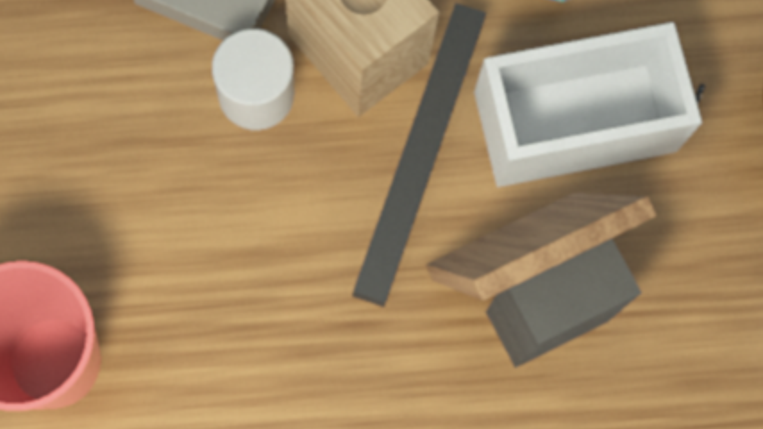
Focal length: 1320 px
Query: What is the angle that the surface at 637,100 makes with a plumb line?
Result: 90°
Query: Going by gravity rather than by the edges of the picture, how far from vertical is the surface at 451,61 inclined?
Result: 90°
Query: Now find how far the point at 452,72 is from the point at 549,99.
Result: 5.8 cm
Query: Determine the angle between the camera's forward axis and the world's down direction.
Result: 15°
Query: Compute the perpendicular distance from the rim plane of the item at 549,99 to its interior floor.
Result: 4.5 cm
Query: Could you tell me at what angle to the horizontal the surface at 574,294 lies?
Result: 0°
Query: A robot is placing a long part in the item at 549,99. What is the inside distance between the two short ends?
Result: 9.3 cm
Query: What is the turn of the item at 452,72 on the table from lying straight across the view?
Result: 71°
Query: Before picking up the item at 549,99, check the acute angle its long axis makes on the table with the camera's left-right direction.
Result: 12°
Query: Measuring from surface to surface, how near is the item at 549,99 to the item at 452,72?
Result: 0.8 cm
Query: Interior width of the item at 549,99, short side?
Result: 4.6 cm
